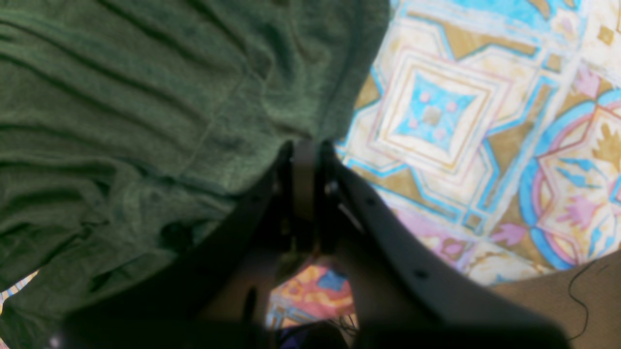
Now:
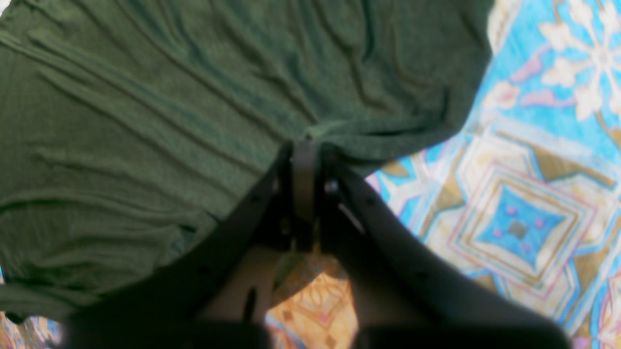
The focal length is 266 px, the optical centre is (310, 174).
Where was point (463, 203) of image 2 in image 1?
[379, 97]
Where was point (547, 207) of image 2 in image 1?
[459, 88]
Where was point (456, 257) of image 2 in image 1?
[377, 156]
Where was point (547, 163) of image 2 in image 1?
[457, 39]
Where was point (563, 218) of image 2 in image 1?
[474, 97]
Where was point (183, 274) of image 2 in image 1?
on the gripper
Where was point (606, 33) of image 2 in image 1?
out of view
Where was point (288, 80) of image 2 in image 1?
out of view
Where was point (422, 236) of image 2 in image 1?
[342, 140]
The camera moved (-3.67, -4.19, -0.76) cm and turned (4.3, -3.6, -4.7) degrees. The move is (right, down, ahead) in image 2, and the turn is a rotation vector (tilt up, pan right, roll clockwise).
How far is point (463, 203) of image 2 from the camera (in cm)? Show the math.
Same point in image 1: (379, 97)
Lens distortion: small
Corrected for the turn = (379, 97) rotated by (-4.3, 3.6, 4.7) degrees = (401, 124)
Shift in y = 124 - 203 = -79 px
Pixels from centre = 124 - 174 = -50 px
Depth = (focal length * move down - pixels from centre * move ahead) / shift = (266 * (-4.19) - (-50) * (-0.76)) / (-79) = (-1114.54 - 38) / (-79) = -1152.54 / (-79) = 14.6 cm
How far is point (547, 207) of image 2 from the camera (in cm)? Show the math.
Same point in image 1: (459, 88)
Lens distortion: small
Corrected for the turn = (459, 88) rotated by (-4.3, 3.6, 4.7) degrees = (484, 120)
Shift in y = 120 - 207 = -87 px
Pixels from centre = 120 - 174 = -54 px
Depth = (focal length * move down - pixels from centre * move ahead) / shift = (266 * (-4.19) - (-54) * (-0.76)) / (-87) = (-1114.54 - 41.04) / (-87) = -1155.58 / (-87) = 13.3 cm
